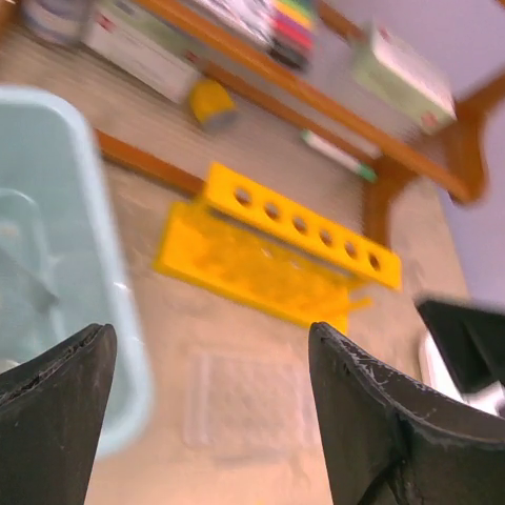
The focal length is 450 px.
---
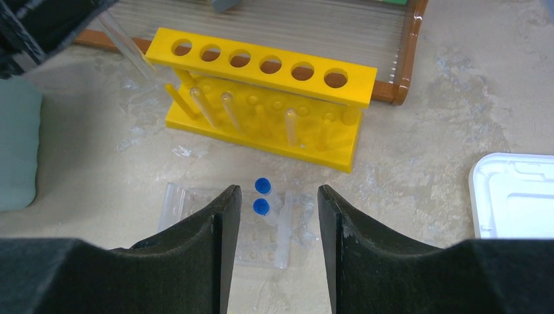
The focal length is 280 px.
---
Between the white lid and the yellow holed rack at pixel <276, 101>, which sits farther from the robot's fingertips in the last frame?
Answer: the white lid
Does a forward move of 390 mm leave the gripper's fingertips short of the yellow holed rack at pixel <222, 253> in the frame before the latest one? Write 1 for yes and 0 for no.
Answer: 0
